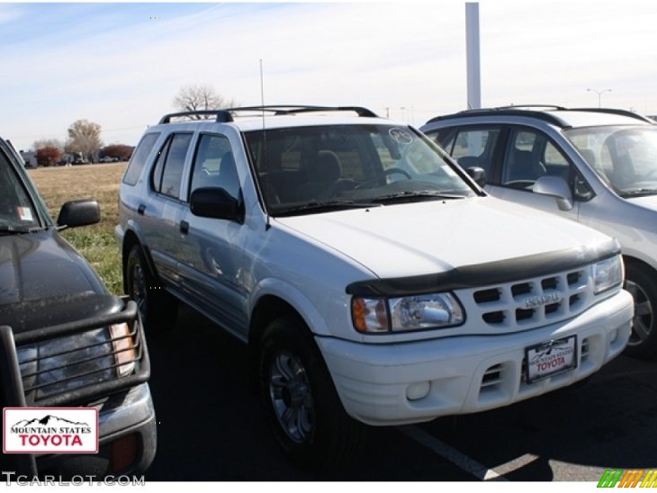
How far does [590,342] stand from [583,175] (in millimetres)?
2266

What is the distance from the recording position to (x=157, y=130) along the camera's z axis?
244 inches

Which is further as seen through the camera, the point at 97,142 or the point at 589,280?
the point at 97,142

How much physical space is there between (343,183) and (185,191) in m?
1.31

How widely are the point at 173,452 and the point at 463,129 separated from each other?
165 inches

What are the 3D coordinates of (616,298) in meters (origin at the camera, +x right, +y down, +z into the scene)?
(1.57, 0.28, 3.87)

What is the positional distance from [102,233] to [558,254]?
9.85m

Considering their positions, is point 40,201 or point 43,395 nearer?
point 43,395

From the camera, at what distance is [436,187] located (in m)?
4.72

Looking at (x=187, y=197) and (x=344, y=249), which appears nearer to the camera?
(x=344, y=249)

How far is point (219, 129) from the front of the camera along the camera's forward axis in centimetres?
489

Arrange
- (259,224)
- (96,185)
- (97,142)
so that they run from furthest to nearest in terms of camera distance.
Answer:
1. (97,142)
2. (96,185)
3. (259,224)

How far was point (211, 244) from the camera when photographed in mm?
4662

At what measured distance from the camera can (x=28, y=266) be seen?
3362mm

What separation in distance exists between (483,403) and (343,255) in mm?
946

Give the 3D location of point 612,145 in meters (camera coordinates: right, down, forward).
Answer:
(2.34, -0.83, 5.85)

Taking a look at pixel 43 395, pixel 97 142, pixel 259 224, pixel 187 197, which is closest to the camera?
pixel 43 395

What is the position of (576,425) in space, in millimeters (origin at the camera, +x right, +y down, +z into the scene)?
(1432, 1032, 4109)

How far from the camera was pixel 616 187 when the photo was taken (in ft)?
17.8

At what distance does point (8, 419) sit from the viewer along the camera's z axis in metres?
2.56

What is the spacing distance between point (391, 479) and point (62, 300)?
1.81 metres

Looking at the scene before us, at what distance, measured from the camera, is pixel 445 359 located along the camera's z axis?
124 inches

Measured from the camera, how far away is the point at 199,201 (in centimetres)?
414
